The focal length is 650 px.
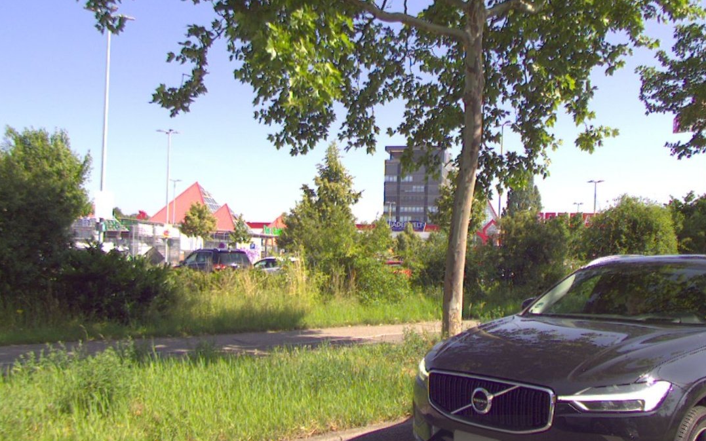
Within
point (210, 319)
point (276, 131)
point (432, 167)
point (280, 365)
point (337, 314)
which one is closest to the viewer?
point (280, 365)

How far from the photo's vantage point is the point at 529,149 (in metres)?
11.0

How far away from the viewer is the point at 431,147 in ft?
42.1

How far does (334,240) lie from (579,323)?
13310 millimetres

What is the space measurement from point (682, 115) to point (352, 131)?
1183cm

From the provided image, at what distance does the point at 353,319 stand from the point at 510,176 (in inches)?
224

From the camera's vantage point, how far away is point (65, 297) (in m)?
13.0

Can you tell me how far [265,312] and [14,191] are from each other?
18.5ft

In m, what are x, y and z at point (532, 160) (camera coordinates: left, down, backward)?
(-2.98, -0.94, -10.97)

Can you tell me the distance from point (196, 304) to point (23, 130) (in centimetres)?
2289

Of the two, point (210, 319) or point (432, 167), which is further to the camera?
point (210, 319)

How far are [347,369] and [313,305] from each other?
8.87 meters

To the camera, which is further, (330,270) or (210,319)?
(330,270)

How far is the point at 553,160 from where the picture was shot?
1074cm

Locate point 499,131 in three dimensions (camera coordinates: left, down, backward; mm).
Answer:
(-2516, -1454, -11319)

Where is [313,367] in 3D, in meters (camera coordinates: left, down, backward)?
(0.42, 1.51, -6.86)

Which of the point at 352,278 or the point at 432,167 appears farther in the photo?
the point at 352,278

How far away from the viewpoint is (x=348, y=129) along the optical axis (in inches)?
450

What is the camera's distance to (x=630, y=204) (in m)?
25.4

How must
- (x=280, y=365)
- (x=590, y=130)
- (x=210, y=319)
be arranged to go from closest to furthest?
(x=280, y=365) → (x=590, y=130) → (x=210, y=319)

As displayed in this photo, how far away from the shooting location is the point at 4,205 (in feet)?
40.4

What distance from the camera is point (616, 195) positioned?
2692 cm

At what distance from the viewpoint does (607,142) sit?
10997mm
